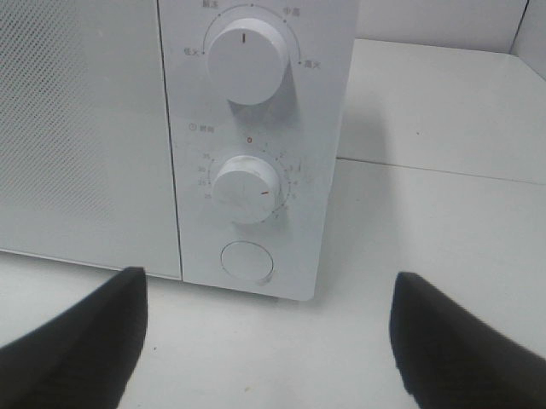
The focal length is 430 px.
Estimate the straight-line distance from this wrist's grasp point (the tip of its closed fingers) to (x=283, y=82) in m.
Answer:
0.13

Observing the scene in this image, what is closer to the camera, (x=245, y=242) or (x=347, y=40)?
(x=347, y=40)

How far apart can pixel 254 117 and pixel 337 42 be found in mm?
56

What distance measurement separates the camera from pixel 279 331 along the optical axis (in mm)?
289

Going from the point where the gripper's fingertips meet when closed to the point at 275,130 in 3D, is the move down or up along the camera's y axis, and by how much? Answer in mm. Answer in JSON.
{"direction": "up", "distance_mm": 63}

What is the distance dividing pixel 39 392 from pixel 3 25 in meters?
0.22

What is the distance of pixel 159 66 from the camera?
8.65 inches

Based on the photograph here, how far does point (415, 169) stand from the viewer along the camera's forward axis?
19.14 inches

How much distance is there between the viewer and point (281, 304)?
0.31 m

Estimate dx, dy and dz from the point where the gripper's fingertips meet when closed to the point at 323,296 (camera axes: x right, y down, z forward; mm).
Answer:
(37, 49, 198)

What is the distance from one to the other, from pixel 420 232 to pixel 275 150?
215 millimetres

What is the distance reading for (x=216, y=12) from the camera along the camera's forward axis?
201 millimetres

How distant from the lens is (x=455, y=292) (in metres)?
0.33

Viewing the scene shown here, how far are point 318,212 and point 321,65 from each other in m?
0.09

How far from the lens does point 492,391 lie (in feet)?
0.25

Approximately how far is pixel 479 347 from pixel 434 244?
0.31 m

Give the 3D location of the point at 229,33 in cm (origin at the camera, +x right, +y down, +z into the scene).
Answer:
(-2.0, -7.0, 19.2)

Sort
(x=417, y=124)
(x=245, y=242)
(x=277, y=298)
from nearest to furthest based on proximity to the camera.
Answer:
1. (x=245, y=242)
2. (x=277, y=298)
3. (x=417, y=124)

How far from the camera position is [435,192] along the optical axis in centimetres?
45.0

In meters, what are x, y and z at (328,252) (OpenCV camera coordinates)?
(0.046, 0.054, 0.359)

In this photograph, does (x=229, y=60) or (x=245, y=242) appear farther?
(x=245, y=242)

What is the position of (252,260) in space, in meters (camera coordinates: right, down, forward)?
(-0.014, 0.046, 0.278)

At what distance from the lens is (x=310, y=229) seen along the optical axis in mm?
259

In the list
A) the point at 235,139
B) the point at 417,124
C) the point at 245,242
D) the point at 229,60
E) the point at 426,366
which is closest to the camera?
the point at 426,366

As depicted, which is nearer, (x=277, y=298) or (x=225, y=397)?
(x=225, y=397)

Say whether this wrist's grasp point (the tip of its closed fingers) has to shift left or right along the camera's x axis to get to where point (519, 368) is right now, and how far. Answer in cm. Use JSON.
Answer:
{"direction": "right", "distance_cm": 4.3}

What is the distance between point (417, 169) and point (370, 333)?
25.1 cm
